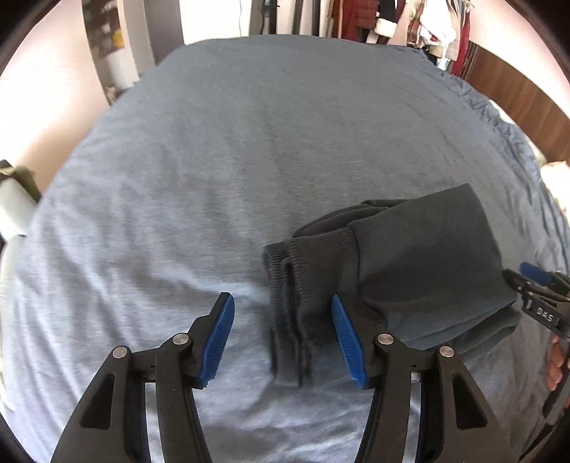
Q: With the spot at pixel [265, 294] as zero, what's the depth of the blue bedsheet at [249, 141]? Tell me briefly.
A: The blue bedsheet at [249, 141] is farther by 3.4 in.
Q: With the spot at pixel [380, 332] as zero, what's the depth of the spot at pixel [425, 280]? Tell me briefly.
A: The spot at pixel [425, 280] is farther by 1.5 in.
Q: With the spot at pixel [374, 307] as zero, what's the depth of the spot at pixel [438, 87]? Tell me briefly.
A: The spot at pixel [438, 87] is farther by 17.7 in.
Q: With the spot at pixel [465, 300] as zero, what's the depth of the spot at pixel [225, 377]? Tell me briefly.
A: The spot at pixel [225, 377] is farther by 1.8 in.
